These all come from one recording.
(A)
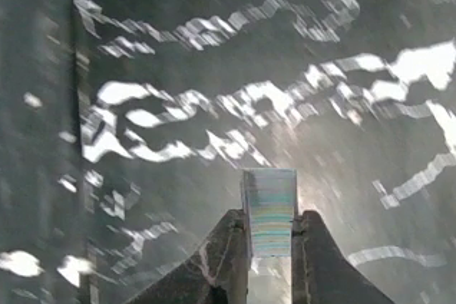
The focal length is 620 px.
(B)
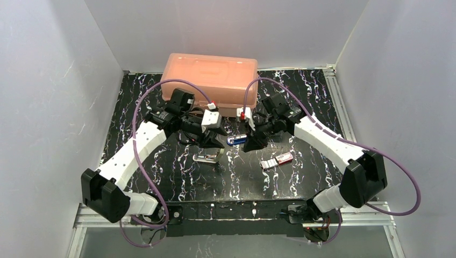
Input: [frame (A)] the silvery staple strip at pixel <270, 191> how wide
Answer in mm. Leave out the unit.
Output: 13
